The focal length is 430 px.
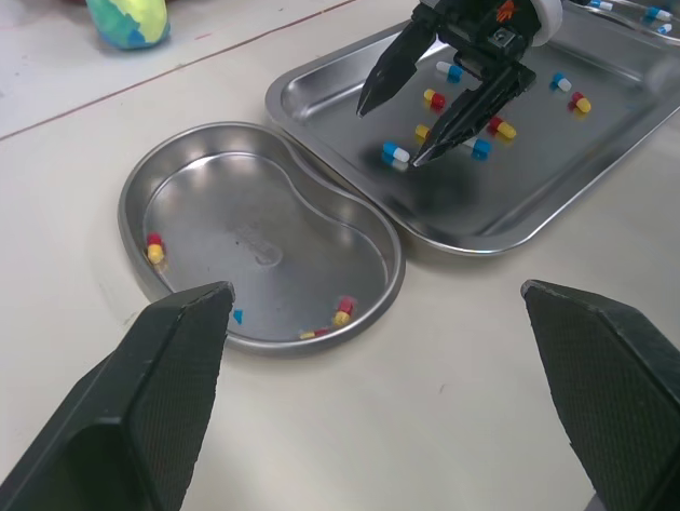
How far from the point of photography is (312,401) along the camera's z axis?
0.19m

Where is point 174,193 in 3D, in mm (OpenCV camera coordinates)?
(-103, -38, 265)

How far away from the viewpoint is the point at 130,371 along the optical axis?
63 millimetres

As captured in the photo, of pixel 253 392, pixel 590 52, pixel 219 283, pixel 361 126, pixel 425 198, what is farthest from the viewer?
pixel 590 52

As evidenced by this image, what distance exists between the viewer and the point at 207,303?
3.37 inches

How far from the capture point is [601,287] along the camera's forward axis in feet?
0.73

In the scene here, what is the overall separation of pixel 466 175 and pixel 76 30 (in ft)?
1.24

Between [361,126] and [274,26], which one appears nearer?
[361,126]

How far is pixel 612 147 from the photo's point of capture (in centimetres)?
27.0

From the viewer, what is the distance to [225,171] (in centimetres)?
28.0

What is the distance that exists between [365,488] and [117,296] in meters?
0.15

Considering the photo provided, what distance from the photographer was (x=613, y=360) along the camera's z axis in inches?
2.69

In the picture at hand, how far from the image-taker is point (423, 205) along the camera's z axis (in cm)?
26.3

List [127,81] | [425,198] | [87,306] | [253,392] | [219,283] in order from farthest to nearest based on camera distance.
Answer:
[127,81]
[425,198]
[87,306]
[253,392]
[219,283]

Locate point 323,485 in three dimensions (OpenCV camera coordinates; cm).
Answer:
(-0.7, 9.0, 16.6)

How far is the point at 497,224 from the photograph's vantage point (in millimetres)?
251

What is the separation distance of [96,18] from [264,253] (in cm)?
26.7

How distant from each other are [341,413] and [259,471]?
40mm

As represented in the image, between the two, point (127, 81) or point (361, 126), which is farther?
point (127, 81)

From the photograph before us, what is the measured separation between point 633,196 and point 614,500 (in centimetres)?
25.1

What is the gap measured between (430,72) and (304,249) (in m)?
0.21

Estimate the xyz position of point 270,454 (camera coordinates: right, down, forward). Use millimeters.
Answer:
(-28, 81, 173)

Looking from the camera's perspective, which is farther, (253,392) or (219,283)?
(253,392)
